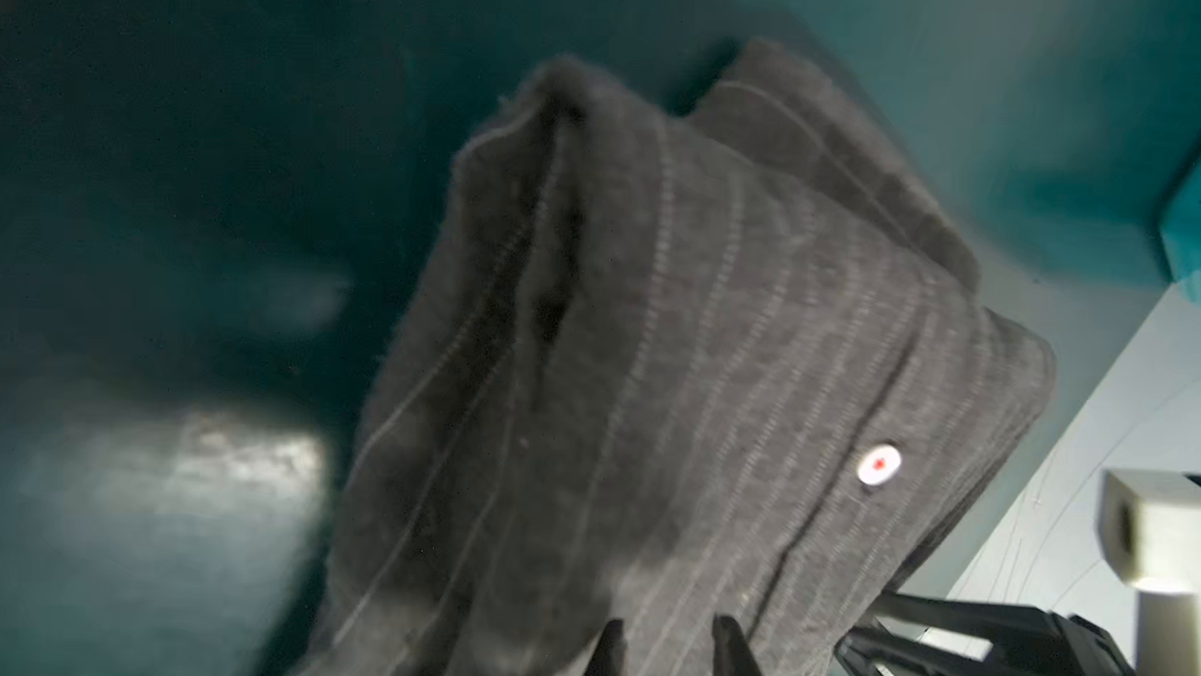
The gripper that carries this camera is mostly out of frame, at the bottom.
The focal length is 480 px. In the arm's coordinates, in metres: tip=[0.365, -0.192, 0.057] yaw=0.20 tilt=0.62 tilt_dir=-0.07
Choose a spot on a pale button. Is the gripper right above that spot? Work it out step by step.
Pale button: pixel (879, 467)
Going straight down, the gripper lands at: (647, 627)
Error right in the picture ≈ 0.064 m
Error up in the picture ≈ 0.010 m
Picture right, in the arm's axes = (cos(yaw), sin(yaw)) = (cos(0.20), sin(0.20)) = (0.980, 0.199)
Picture up, in the arm's axes = (-sin(yaw), cos(yaw)) = (-0.199, 0.980)
Move = error right × picture right + error up × picture up = 0.064 × (0.980, 0.199) + 0.010 × (-0.199, 0.980) = (0.061, 0.023) m
Goal = tip + move = (0.365, -0.192) + (0.061, 0.023) = (0.426, -0.169) m
Length of the move = √(0.061² + 0.023²) = 0.065 m
Lined up (within 0.02 m)? 0.065 ≥ 0.02, so no
